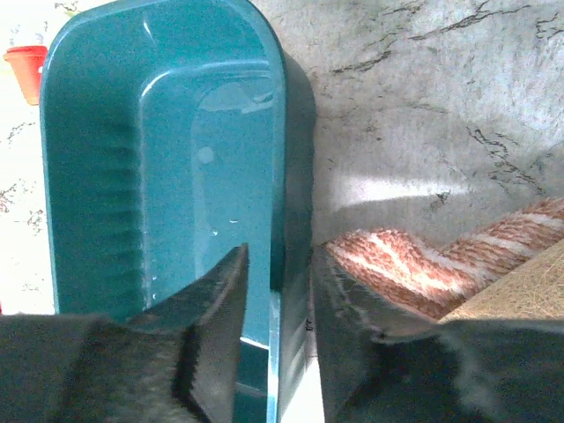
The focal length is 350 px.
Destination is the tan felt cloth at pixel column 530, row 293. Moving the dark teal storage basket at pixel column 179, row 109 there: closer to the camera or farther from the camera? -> closer
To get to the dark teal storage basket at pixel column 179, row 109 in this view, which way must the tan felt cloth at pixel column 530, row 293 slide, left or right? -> left
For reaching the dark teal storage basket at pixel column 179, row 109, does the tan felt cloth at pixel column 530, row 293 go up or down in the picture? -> up
